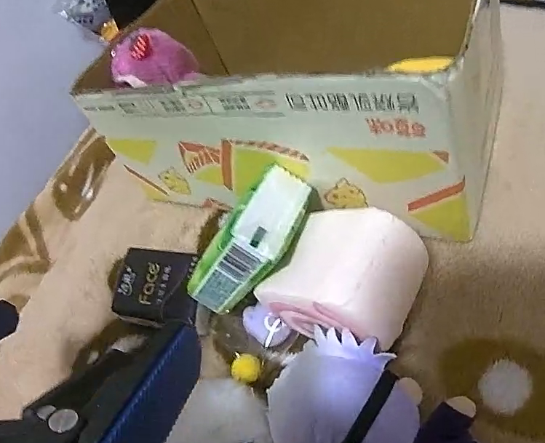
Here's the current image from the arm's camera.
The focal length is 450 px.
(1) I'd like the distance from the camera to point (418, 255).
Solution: Roughly 19.1 cm.
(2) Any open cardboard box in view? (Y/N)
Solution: Y.
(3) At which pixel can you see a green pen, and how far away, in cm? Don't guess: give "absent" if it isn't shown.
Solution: absent
